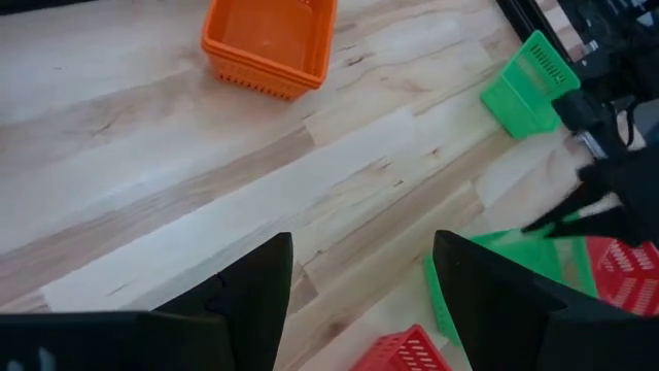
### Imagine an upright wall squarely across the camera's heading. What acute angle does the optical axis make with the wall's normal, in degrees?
62°

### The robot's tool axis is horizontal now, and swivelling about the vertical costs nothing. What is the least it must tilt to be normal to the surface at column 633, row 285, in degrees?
13°

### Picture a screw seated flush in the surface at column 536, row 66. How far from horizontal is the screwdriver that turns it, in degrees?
7°

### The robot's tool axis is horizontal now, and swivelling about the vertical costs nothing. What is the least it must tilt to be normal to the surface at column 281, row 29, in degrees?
89°

